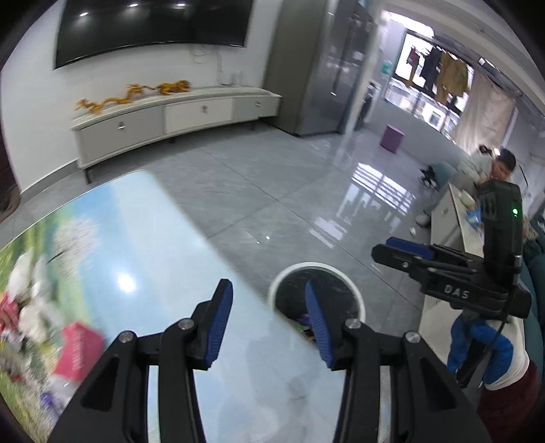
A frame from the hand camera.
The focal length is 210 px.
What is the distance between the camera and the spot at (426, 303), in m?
0.675 m
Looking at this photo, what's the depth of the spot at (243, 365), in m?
0.179 m
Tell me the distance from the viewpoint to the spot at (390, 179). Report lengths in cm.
185.5 cm
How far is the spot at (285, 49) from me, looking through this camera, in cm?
147.8 cm
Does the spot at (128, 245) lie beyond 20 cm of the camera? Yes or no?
yes
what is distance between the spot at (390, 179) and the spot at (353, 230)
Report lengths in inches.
46.9 in
